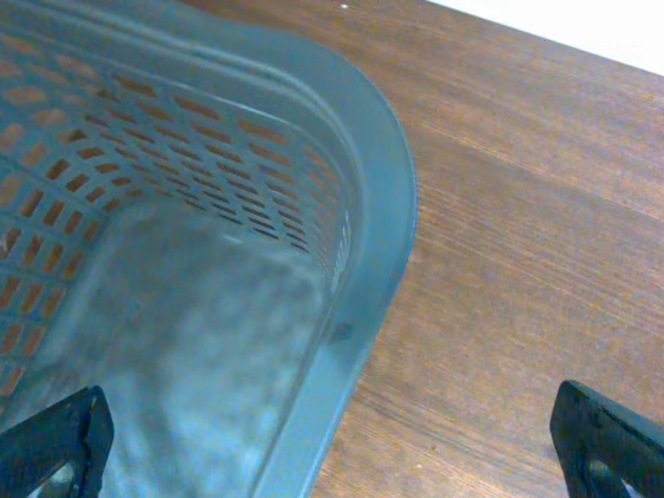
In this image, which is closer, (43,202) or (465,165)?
(43,202)

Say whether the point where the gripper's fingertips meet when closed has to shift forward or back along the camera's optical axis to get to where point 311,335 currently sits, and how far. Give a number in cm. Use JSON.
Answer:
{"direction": "forward", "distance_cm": 29.0}

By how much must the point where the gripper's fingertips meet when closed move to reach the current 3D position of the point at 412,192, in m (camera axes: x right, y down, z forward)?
(0.026, -0.052, 0.048)

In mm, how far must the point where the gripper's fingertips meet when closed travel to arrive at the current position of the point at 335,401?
39

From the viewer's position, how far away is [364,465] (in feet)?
1.290

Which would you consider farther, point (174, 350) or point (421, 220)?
point (421, 220)

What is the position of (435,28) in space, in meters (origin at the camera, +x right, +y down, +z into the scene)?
(0.112, -0.240, 0.487)

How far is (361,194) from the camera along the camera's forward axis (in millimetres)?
144

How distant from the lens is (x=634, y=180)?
42.9 cm

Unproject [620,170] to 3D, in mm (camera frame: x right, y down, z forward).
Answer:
(281, -76, 433)

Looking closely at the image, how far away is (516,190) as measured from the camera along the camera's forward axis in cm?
43.8

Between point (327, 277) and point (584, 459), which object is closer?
point (584, 459)

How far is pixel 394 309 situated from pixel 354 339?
0.292 metres

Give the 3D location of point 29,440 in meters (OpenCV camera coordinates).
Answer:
(-0.048, 0.030, 0.071)

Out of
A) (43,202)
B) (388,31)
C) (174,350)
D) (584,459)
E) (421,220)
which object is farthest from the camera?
(388,31)

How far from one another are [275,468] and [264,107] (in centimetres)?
12.8

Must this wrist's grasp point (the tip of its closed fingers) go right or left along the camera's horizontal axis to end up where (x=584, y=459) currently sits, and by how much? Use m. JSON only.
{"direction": "right", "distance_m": 0.048}

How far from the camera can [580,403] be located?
8.5 cm

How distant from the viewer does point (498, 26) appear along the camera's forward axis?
48.0 centimetres

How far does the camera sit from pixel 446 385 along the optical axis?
1.320ft

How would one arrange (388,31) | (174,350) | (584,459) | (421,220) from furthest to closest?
(388,31)
(421,220)
(174,350)
(584,459)

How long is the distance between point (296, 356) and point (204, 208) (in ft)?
0.510

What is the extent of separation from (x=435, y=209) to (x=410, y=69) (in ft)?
0.518

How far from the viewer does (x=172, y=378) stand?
39.7 centimetres

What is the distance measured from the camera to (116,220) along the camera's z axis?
43.2 cm

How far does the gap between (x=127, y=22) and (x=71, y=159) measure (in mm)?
220

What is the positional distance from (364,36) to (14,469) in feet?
1.668
